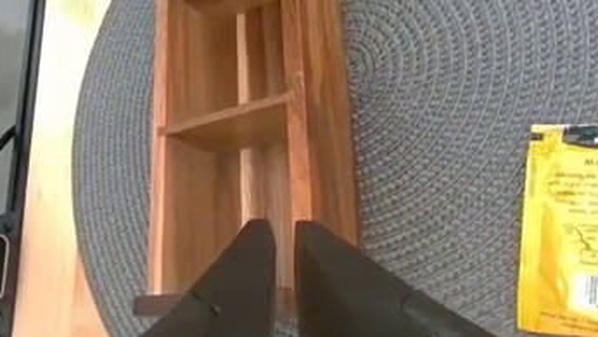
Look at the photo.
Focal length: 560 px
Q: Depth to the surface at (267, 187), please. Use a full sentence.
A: The surface at (267, 187) has a depth from the camera of 0.264 m.
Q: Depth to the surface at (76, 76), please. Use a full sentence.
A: The surface at (76, 76) has a depth from the camera of 0.368 m.
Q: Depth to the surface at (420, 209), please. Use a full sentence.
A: The surface at (420, 209) has a depth from the camera of 0.238 m.
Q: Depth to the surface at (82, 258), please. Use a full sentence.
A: The surface at (82, 258) has a depth from the camera of 0.323 m.
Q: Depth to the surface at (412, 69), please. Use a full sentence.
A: The surface at (412, 69) has a depth from the camera of 0.254 m.
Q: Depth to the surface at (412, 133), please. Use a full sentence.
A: The surface at (412, 133) has a depth from the camera of 0.247 m.
